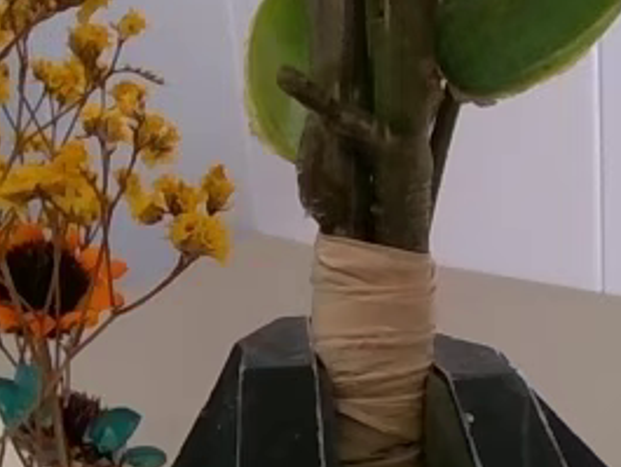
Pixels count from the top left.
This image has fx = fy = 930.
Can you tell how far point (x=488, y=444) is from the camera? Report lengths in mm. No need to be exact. About 72 millimeters
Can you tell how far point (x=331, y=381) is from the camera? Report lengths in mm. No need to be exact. About 81 millimeters
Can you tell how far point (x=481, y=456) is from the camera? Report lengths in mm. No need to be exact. About 70 millimeters
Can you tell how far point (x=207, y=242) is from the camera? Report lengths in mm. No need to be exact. About 241 millimeters
